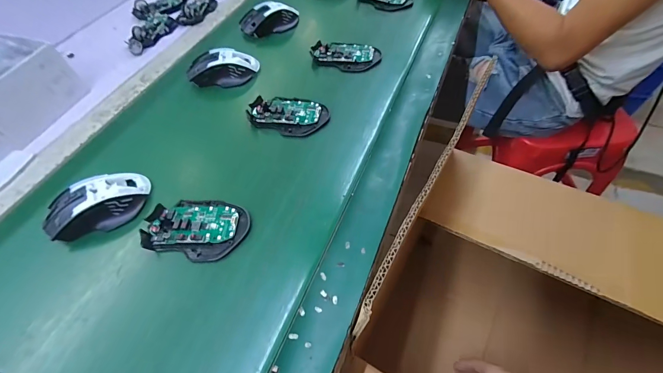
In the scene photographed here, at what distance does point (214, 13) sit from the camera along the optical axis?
26.07 inches

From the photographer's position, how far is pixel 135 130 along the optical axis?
48.5cm

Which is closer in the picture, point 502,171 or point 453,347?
point 502,171

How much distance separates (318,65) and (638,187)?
1.40 meters

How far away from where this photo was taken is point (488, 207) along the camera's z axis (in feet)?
1.44

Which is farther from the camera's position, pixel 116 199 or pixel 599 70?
pixel 599 70

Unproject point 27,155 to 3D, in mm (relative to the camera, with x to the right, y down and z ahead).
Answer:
(-437, -44, 457)

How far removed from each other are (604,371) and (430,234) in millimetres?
338

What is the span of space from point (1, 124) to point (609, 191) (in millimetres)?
1707

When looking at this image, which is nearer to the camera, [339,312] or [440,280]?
[339,312]

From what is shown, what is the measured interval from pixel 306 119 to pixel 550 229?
14.38 inches

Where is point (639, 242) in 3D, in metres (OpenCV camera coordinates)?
(0.378, 0.069, 0.390)

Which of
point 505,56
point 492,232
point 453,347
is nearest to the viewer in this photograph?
point 492,232

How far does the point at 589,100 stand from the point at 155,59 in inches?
34.40

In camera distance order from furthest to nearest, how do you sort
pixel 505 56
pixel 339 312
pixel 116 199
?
pixel 505 56, pixel 116 199, pixel 339 312

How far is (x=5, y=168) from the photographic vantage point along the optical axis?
44.0cm

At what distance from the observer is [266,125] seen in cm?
45.0

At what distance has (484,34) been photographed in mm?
803

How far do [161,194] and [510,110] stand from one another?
2.425 feet

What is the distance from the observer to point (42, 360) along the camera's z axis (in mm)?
369

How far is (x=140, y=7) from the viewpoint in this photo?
0.67m

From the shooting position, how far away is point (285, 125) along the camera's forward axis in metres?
0.44

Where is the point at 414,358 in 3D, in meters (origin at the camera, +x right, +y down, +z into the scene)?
(0.139, 0.288, 0.532)
